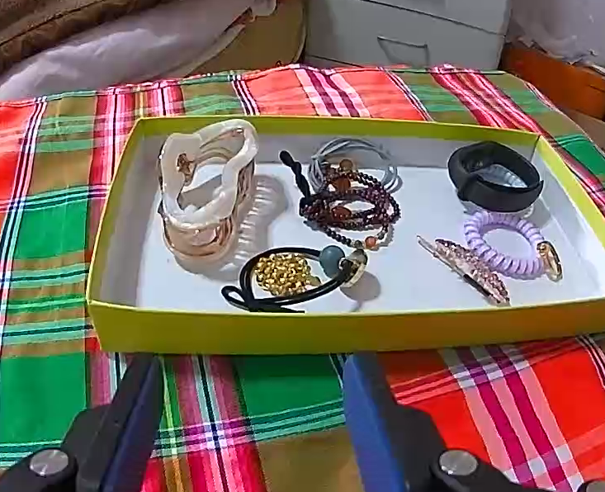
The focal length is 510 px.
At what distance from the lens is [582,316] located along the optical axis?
0.228 meters

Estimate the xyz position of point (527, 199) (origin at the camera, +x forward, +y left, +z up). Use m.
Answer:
(0.293, -0.141, 0.028)

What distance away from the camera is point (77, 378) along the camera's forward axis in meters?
0.201

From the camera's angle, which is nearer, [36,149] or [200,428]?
[200,428]

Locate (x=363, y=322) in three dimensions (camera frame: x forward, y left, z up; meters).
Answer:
(0.206, -0.025, -0.031)

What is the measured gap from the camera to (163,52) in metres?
0.609

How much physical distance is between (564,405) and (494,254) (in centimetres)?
9.2

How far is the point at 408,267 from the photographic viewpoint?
0.267m

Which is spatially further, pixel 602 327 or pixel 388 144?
pixel 388 144

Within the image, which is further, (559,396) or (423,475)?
(559,396)

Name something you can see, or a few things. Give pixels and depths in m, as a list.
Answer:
- yellow tray (342,327): 0.207 m

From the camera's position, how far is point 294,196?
11.76 inches

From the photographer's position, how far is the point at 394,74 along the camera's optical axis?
16.72 inches

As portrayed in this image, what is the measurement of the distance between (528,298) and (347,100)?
20.5 centimetres

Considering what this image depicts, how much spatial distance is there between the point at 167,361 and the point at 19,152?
0.196 metres

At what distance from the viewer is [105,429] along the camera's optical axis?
8.4 centimetres

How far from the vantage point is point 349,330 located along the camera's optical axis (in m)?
0.209

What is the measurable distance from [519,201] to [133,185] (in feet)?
0.754
